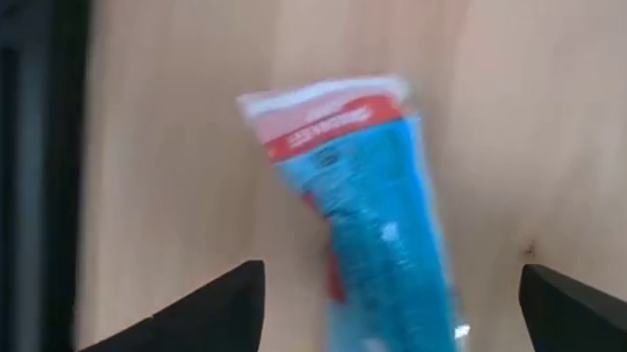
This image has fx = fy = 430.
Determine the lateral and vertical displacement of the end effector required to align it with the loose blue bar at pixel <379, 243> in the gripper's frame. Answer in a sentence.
To face the loose blue bar at pixel <379, 243> head-on, the hand should translate 0.6 cm to the left and 1.8 cm up.
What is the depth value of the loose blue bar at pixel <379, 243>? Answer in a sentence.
The distance between the lens and the loose blue bar at pixel <379, 243> is 8.9 cm.
